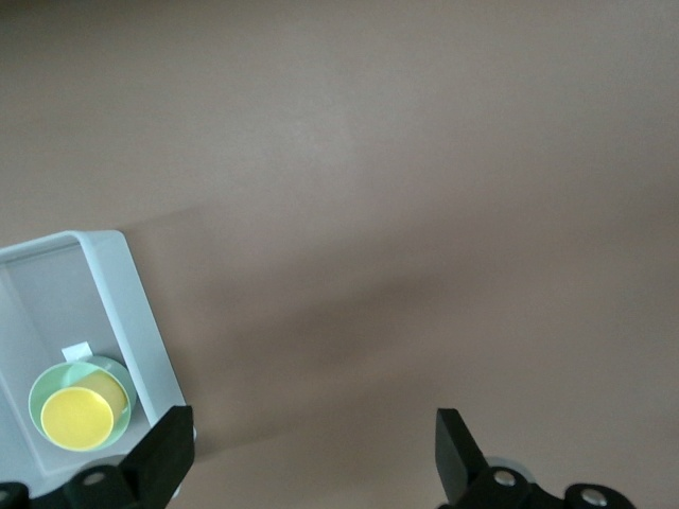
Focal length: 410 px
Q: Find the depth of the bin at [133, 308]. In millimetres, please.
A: 473 millimetres
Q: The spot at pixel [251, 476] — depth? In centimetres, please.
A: 60.0 centimetres
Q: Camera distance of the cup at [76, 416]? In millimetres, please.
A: 462 millimetres
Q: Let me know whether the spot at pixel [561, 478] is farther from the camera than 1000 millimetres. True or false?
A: false
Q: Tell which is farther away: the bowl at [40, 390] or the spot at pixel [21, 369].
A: the spot at pixel [21, 369]
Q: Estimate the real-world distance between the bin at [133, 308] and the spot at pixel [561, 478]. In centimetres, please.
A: 66.0 centimetres
